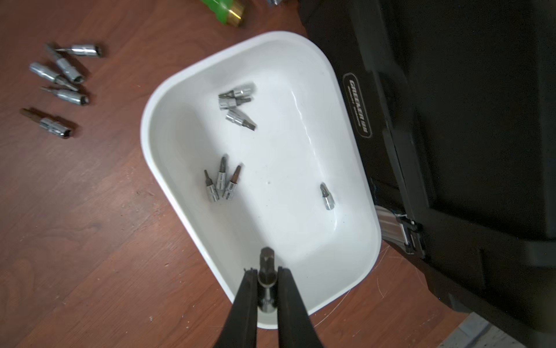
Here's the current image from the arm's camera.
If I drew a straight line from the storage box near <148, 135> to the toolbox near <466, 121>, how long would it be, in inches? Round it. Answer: That's roughly 8 inches.
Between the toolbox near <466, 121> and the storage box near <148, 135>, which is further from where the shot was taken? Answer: It would be the storage box.
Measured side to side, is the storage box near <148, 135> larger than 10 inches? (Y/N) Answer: N
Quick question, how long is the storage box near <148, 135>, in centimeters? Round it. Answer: close to 25 centimeters
